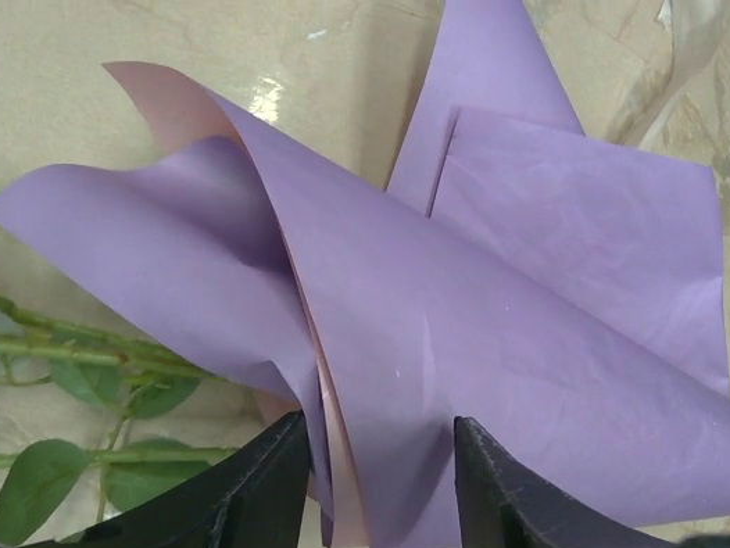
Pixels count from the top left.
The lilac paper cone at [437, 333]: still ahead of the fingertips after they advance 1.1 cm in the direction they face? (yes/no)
Yes

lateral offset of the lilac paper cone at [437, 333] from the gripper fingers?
Right: 1.6 cm

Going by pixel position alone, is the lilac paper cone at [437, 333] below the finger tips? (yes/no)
No

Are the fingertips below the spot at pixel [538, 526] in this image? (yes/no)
No

